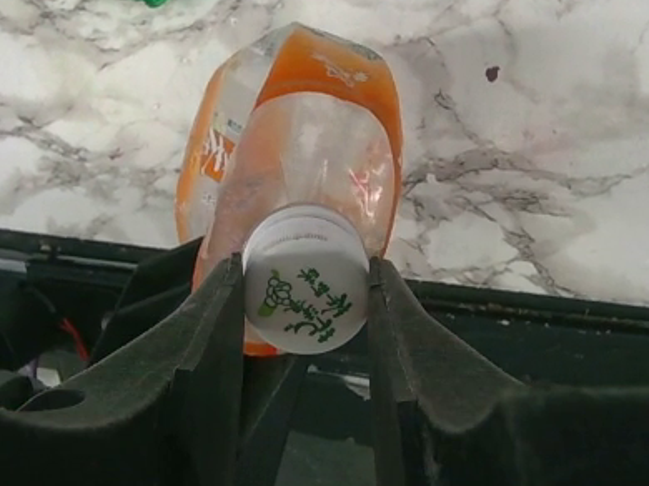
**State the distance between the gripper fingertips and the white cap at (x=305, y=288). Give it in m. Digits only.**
0.005

